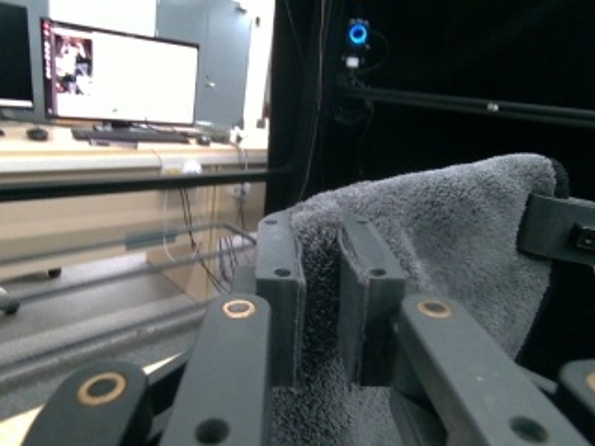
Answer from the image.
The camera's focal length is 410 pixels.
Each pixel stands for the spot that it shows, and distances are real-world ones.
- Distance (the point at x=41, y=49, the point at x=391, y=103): 1.29 m
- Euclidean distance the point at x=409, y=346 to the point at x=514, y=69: 1.31 m
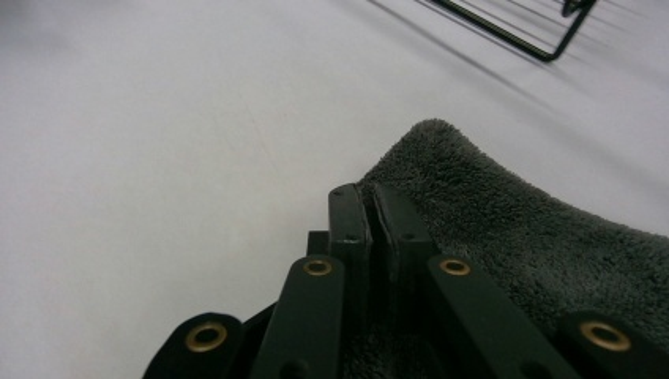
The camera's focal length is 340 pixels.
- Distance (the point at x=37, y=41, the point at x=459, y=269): 0.28 m
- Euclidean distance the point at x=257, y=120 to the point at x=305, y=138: 0.03 m
